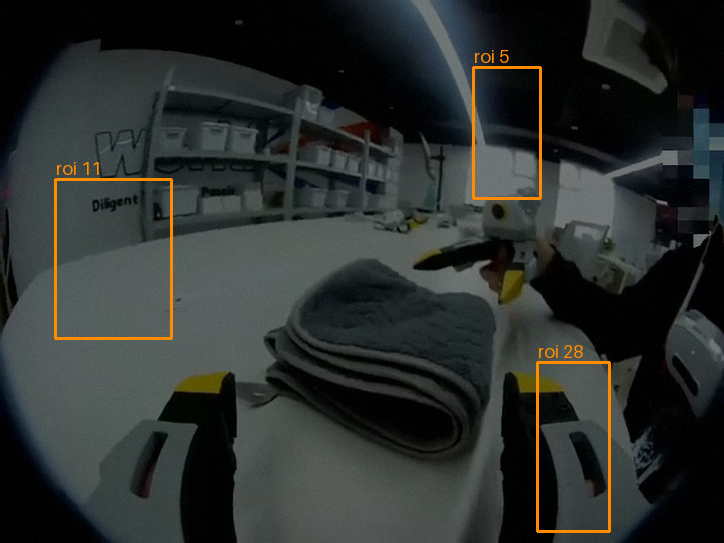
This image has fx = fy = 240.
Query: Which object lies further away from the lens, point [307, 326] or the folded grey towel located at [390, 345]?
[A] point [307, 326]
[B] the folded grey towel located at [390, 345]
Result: [A]
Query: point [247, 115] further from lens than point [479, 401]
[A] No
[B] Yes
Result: [B]
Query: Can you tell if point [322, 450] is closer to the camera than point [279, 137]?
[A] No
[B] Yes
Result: [B]
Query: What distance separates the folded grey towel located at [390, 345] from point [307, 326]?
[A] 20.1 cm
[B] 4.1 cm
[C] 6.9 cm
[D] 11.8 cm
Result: [C]
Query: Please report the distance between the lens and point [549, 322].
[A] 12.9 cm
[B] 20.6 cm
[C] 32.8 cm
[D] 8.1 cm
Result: [C]
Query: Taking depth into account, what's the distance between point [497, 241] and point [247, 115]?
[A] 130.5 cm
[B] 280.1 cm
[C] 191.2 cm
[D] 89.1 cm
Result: [B]
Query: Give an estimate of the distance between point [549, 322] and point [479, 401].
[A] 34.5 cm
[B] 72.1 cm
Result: [A]
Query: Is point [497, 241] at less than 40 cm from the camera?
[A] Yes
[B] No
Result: [A]
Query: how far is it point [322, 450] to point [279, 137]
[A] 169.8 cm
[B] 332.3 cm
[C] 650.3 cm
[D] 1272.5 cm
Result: [B]
